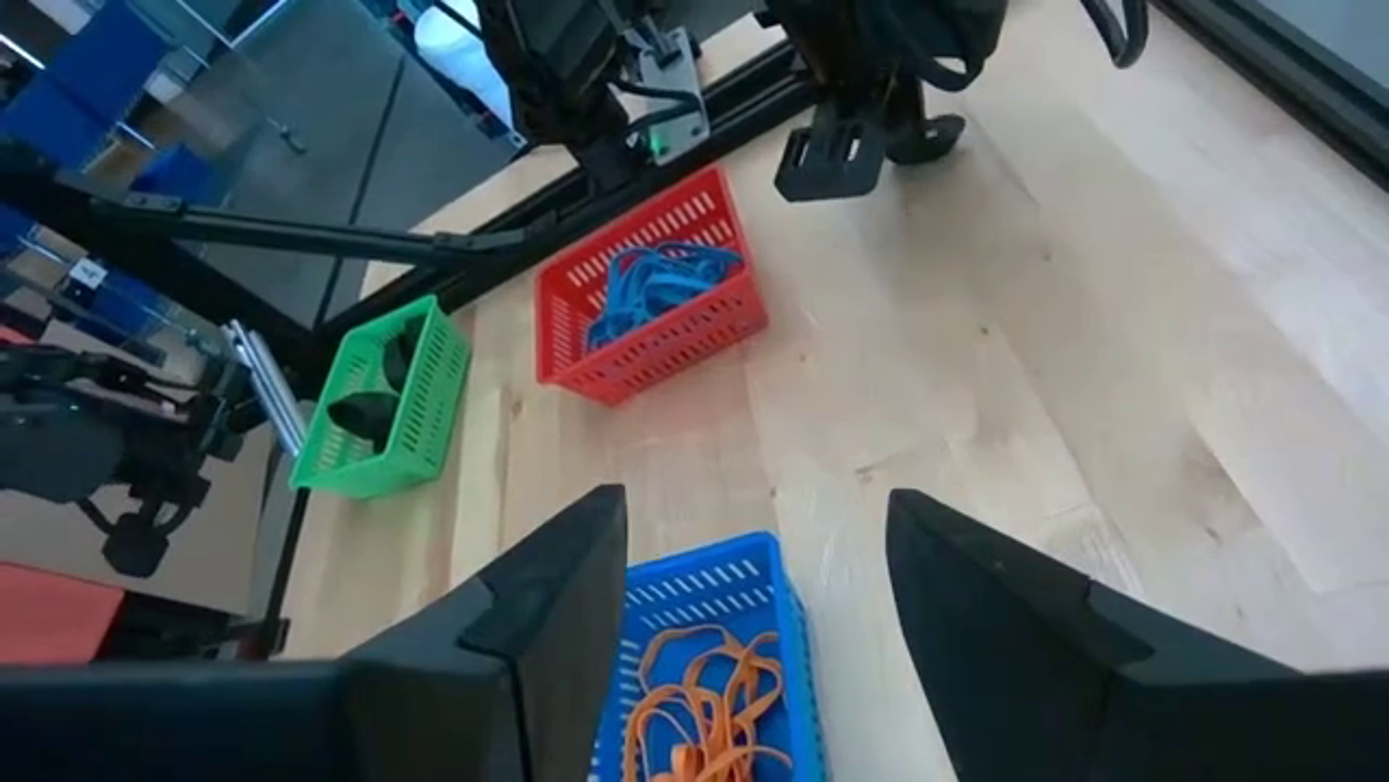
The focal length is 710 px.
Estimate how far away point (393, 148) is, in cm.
333.8
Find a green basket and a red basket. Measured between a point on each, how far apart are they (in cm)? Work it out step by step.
Green basket: pixel (339, 468), depth ≈ 51.2 cm
Red basket: pixel (686, 216), depth ≈ 48.3 cm
Gap across the image ≈ 30.9 cm
Depth gap = 51.2 − 48.3 = 2.9 cm
Distance = √(gap across the image² + depth gap²) = √(30.9² + 2.9²) = 31.0 cm
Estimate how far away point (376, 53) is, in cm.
410.2
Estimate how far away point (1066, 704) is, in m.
0.064
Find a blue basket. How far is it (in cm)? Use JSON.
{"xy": [721, 585], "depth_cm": 32.8}
